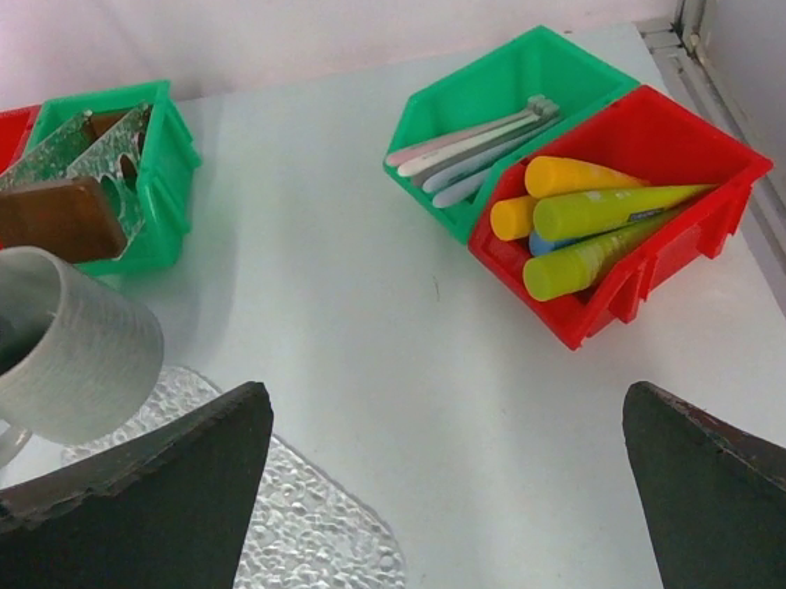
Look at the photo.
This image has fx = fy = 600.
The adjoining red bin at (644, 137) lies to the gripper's right.
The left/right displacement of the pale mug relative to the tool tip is 21 centimeters left.
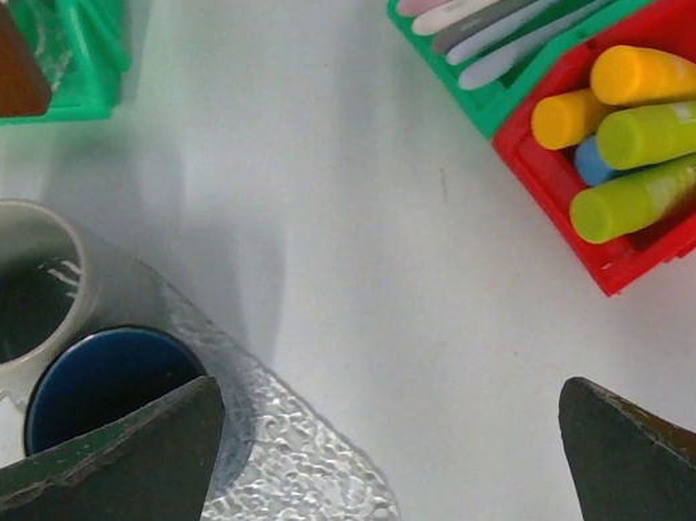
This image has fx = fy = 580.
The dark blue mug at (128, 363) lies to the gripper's left.
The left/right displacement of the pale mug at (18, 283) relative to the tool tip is 23 centimeters left.
